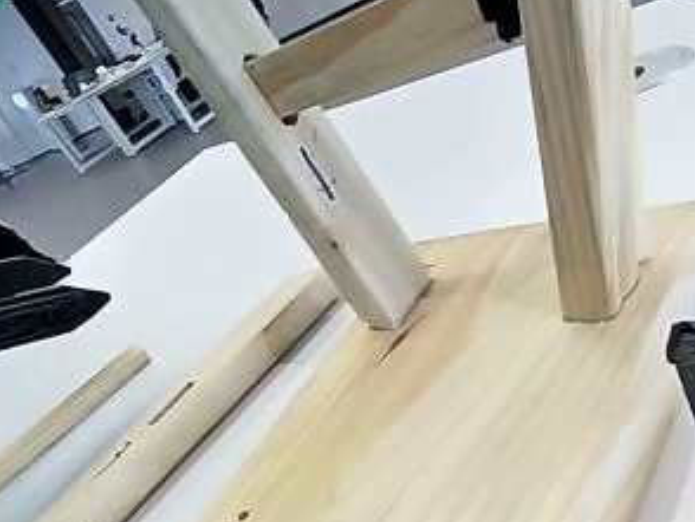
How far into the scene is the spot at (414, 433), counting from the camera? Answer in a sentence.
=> From where the picture was taken, the spot at (414, 433) is about 0.232 m away.
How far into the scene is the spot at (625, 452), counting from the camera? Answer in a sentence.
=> From where the picture was taken, the spot at (625, 452) is about 0.192 m away.
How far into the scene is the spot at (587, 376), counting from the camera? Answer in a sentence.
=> From where the picture was taken, the spot at (587, 376) is about 0.214 m away.
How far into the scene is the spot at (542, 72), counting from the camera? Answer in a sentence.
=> From where the picture was taken, the spot at (542, 72) is about 0.194 m away.
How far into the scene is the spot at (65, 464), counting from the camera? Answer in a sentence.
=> From where the picture was taken, the spot at (65, 464) is about 0.420 m away.
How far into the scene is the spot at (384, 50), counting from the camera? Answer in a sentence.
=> From where the picture was taken, the spot at (384, 50) is about 0.239 m away.
